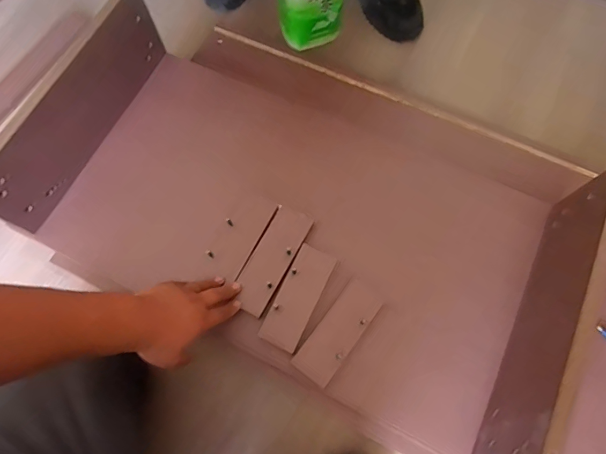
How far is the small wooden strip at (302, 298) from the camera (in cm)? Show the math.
Edges: (320, 250), (273, 345)
Physical size ~ 16.2 cm
Apparent size = sqrt((320 - 273)**2 + (345 - 250)**2) = 106 px
Focal length ~ 410 px
Depth = focal length * physical size / apparent size = 410 * 16.2 / 106 = 62.7 cm
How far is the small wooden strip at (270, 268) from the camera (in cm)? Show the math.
Edges: (299, 211), (242, 310)
Physical size ~ 18.3 cm
Apparent size = sqrt((299 - 242)**2 + (310 - 211)**2) = 114 px
Depth = focal length * physical size / apparent size = 410 * 18.3 / 114 = 65.8 cm
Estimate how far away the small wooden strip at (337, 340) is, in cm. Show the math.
Edges: (369, 289), (305, 376)
Physical size ~ 16.2 cm
Apparent size = sqrt((369 - 305)**2 + (376 - 289)**2) = 108 px
Depth = focal length * physical size / apparent size = 410 * 16.2 / 108 = 61.5 cm
